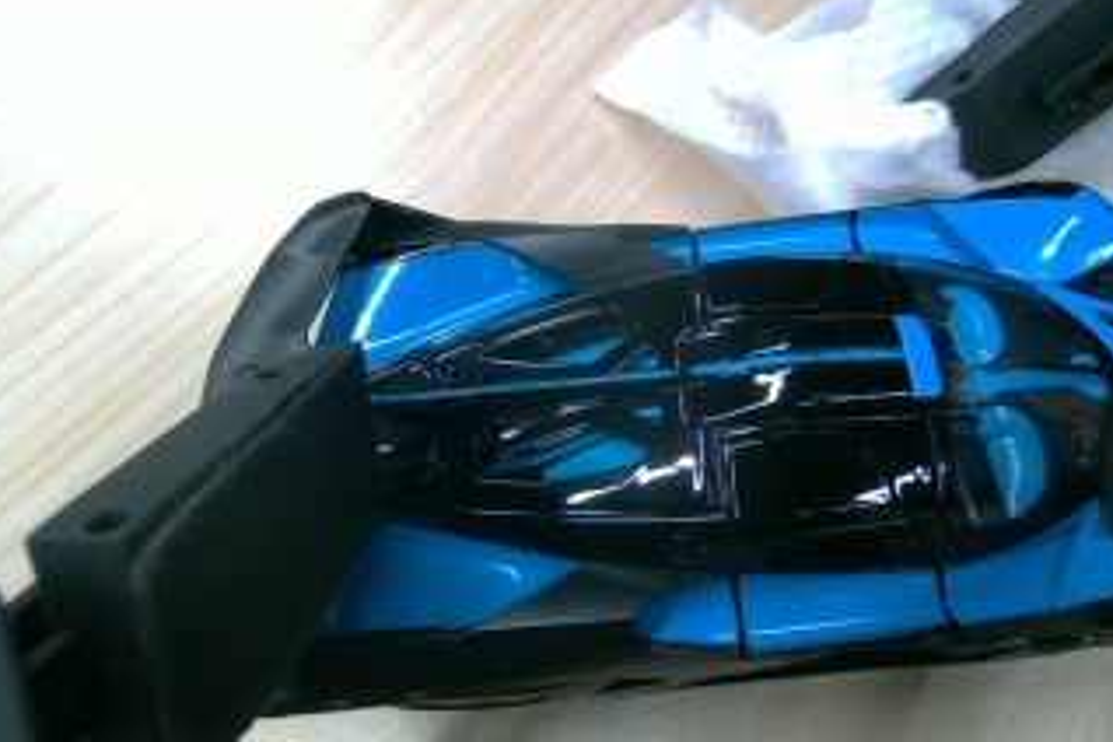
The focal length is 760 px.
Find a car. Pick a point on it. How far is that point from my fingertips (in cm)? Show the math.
Where the fingertips would meet: at (730, 372), depth: about 11.4 cm
Car: at (743, 432), depth: about 8.4 cm
Forward = object depth - fingertip depth = 8.4 - 11.4 = -3.0 cm
Right of the fingertips: about -0.1 cm
Down from the fingertips: about 0.5 cm
Total distance = sqrt(forward^2 + right^2 + down^2) = sqrt((-3.0)^2 + (-0.1)^2 + 0.5^2) = 3.0 cm
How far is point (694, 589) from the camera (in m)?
0.081
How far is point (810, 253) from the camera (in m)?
0.103
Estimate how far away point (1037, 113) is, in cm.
12.4
